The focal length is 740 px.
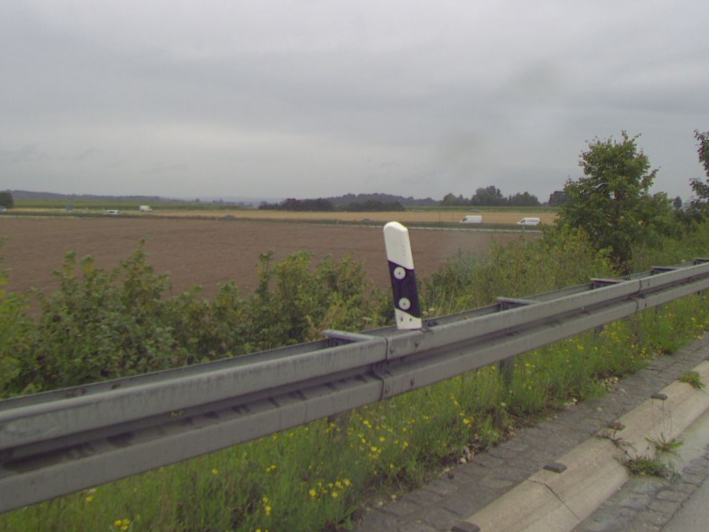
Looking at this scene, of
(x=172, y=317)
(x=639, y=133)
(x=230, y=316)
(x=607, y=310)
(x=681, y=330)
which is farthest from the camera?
(x=639, y=133)

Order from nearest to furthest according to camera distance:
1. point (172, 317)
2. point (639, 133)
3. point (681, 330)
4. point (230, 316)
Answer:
point (681, 330) → point (172, 317) → point (230, 316) → point (639, 133)

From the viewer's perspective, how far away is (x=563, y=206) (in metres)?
23.5

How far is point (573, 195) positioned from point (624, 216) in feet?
6.11

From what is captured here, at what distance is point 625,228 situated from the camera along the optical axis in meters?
24.2

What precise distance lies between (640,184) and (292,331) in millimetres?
15660

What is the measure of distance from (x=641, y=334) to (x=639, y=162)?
15842mm

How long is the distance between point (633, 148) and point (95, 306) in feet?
61.1

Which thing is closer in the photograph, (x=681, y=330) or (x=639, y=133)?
(x=681, y=330)

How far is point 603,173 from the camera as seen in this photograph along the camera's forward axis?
23539 mm

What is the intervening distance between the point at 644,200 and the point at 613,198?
859mm

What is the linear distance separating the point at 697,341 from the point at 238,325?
5.56 meters

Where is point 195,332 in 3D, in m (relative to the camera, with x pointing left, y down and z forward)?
(2.00, 0.80, 9.26)

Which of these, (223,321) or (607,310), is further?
(223,321)

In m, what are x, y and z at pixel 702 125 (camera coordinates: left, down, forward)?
(-16.22, -6.34, 34.74)

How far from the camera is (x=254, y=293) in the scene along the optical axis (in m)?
10.5

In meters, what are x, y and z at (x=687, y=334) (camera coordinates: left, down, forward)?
(-3.40, 0.66, 7.77)

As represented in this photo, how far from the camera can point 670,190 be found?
23048 mm

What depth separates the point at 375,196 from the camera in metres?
3.92

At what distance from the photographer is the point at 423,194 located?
12.9 ft

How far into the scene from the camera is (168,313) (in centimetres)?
913

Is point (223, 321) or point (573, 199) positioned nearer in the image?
point (223, 321)

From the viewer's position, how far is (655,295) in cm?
709
